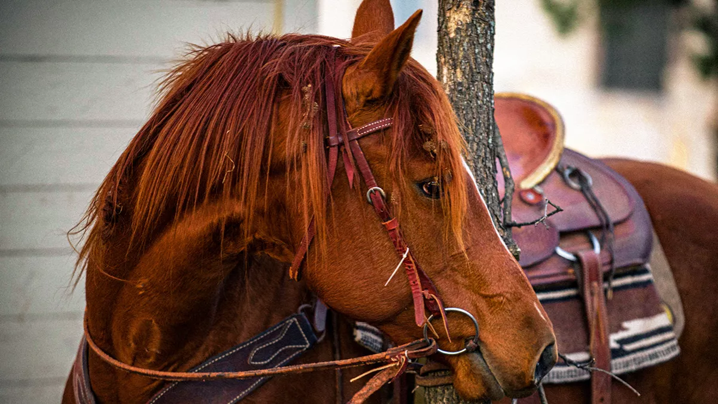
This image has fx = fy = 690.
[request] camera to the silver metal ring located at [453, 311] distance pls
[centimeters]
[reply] 114.2 cm
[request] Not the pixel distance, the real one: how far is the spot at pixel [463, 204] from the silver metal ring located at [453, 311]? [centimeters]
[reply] 18.0 cm
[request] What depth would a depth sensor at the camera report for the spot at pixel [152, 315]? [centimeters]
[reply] 126.1 cm
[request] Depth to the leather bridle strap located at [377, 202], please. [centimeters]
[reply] 111.0 cm
